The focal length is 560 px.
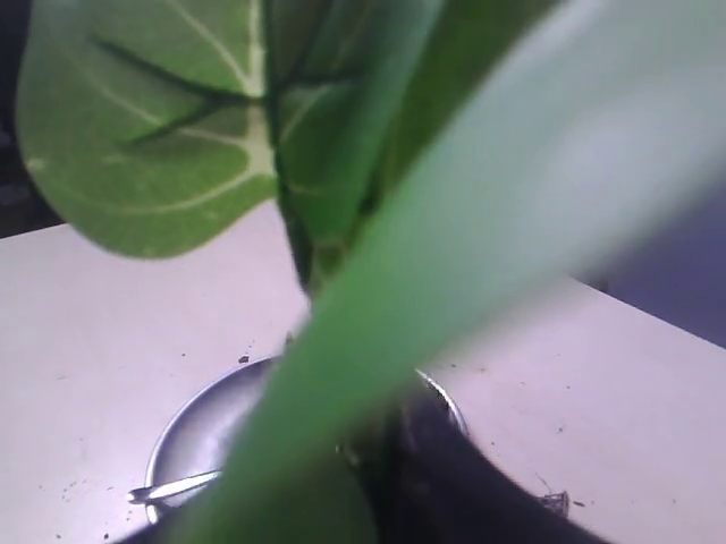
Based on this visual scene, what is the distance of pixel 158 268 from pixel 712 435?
50.3 cm

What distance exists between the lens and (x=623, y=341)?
0.43 meters

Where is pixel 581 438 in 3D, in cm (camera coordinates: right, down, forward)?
(13.7, 11.9, 35.3)

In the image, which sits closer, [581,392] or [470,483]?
[470,483]

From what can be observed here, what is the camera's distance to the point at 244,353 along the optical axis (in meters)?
0.45

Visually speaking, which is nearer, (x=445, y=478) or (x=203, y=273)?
(x=445, y=478)

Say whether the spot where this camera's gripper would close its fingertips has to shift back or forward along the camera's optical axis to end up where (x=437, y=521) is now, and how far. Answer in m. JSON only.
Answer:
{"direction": "back", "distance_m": 0.057}

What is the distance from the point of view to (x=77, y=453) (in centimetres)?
36.8

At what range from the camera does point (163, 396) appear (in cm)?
41.1

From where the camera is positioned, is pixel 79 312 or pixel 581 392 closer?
pixel 581 392

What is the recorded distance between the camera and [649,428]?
1.168 ft

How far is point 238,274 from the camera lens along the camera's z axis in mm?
566

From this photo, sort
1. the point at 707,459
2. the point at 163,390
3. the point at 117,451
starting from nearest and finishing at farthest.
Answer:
the point at 707,459
the point at 117,451
the point at 163,390

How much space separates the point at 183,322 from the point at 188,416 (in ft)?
0.49

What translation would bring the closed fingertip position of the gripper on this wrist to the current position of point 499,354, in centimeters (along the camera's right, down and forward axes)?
(10.6, 4.9, 30.9)

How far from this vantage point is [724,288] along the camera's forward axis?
614 millimetres

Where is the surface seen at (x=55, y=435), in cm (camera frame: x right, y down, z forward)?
(-20.8, 12.8, 38.4)

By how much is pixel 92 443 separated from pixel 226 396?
9.2 cm

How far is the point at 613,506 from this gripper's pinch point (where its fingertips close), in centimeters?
25.8

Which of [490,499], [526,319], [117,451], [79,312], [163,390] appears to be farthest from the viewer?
[79,312]

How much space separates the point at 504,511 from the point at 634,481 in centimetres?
31.0

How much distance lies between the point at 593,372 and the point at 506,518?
0.38m

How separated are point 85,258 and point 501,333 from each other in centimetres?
45.4

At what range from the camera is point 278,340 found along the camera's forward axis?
0.46m

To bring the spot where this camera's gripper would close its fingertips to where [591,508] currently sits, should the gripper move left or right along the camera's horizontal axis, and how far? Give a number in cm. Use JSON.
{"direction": "right", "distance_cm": 12.6}

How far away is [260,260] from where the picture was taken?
590 mm

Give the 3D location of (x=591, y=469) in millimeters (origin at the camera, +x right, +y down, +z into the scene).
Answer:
(135, 130, 331)
